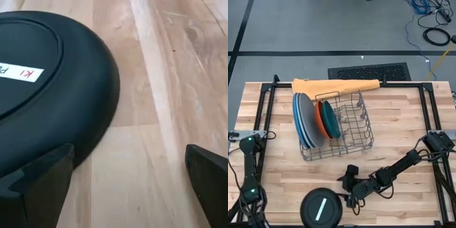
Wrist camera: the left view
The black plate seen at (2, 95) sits 8 cm from the gripper's fingertips.
